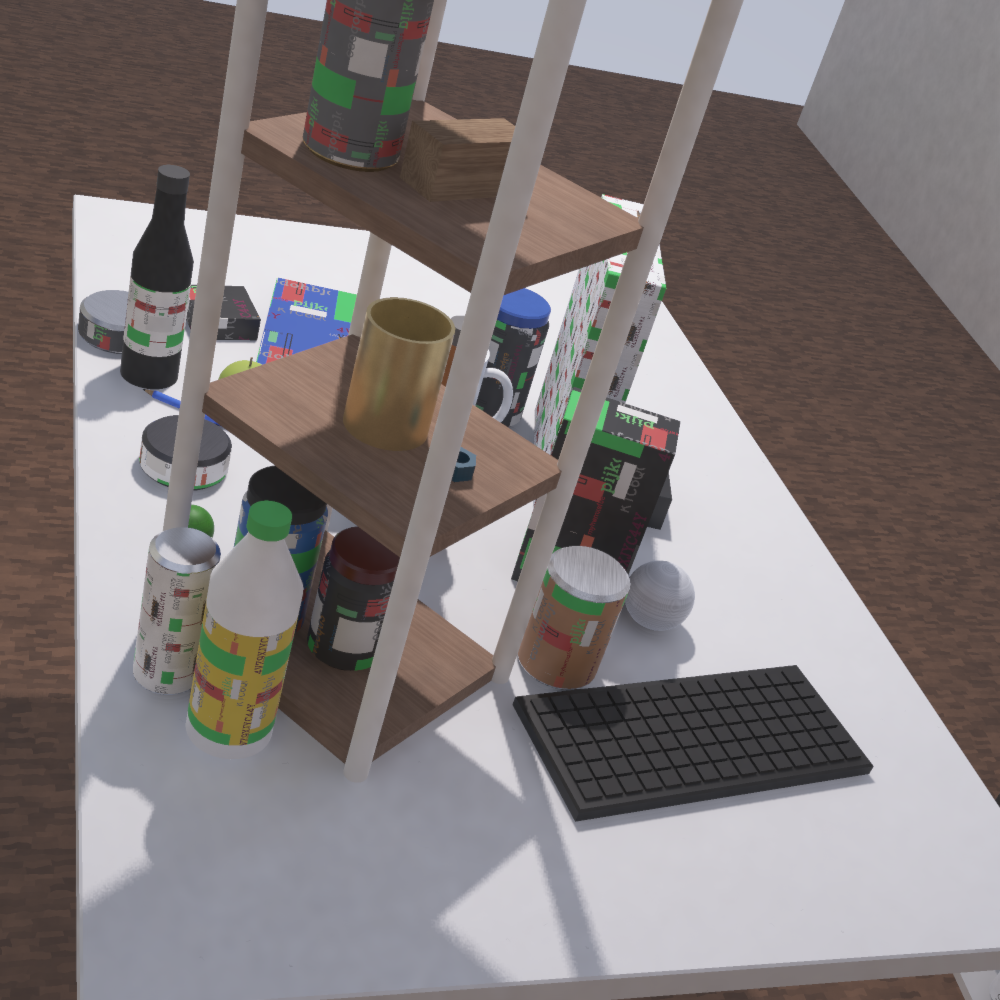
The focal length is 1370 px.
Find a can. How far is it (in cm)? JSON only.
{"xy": [162, 451], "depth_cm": 128.4}
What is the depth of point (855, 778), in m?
1.209
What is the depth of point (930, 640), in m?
3.051
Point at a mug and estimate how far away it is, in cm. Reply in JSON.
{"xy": [398, 373], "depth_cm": 99.2}
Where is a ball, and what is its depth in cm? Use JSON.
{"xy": [660, 595], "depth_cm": 126.6}
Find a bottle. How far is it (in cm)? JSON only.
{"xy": [159, 288], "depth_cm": 135.9}
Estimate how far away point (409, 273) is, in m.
1.795
